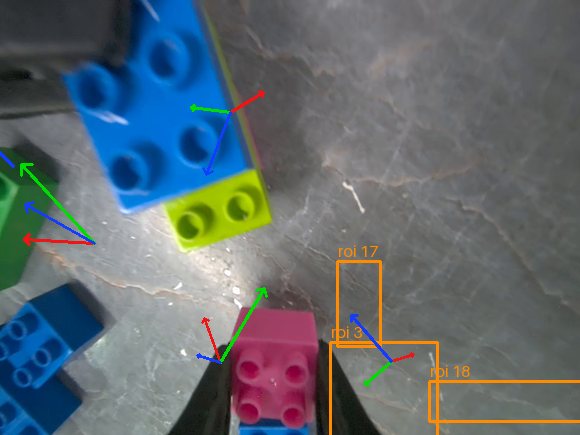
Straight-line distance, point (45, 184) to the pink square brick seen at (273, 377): 134 mm.
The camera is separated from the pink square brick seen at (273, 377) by 87 mm.
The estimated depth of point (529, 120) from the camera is 103 mm.
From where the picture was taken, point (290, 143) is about 109 mm away.
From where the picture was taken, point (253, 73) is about 105 mm away.
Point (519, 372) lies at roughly 118 mm from the camera.
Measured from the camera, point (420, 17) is 100 mm away.
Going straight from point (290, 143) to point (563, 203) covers 113 mm.
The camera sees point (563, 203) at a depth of 107 mm.
